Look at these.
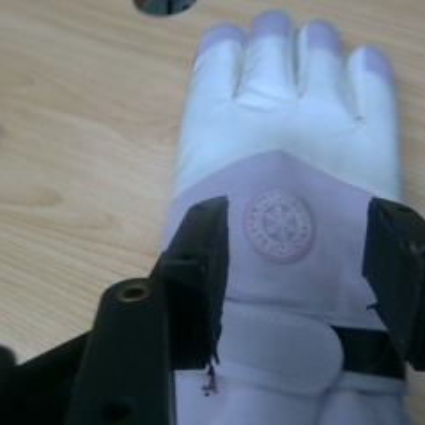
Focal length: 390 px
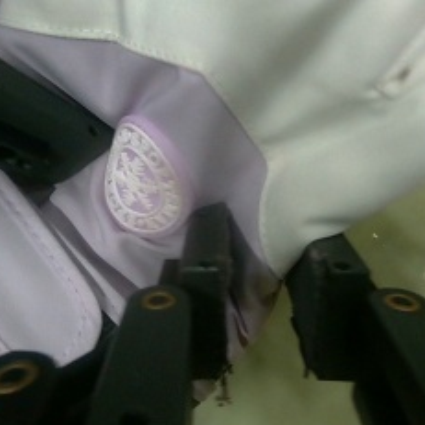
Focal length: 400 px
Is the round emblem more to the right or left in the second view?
left

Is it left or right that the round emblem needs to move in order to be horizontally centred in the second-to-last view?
left

